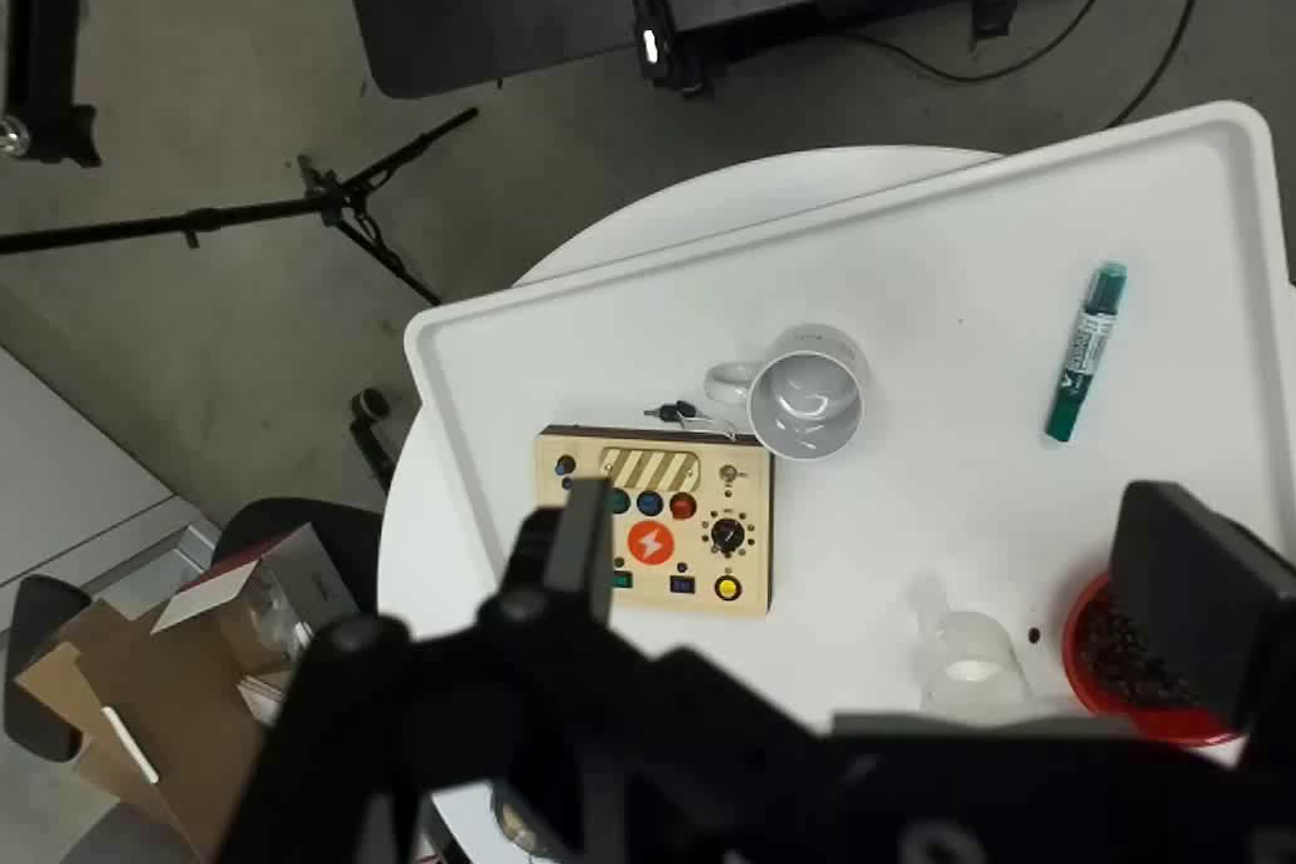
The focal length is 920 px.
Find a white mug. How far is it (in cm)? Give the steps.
Pixel: (810, 392)
Edge pixels: (750, 422), (864, 365)
Apparent span = sqrt((864 - 750)**2 + (422 - 365)**2) = 127 px
Physical span ~ 9.2 cm
Distance = focal length * physical span / apparent span = 920 * 9.2 / 127 = 66.6 cm
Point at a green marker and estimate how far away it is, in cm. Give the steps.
Pixel: (1087, 353)
Edge pixels: (1052, 437), (1116, 263)
Apparent span = sqrt((1116 - 1052)**2 + (437 - 263)**2) = 185 px
Physical span ~ 13.5 cm
Distance = focal length * physical span / apparent span = 920 * 13.5 / 185 = 67.1 cm
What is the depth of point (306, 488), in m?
1.825
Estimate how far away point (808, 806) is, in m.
0.077
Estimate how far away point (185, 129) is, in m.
1.625
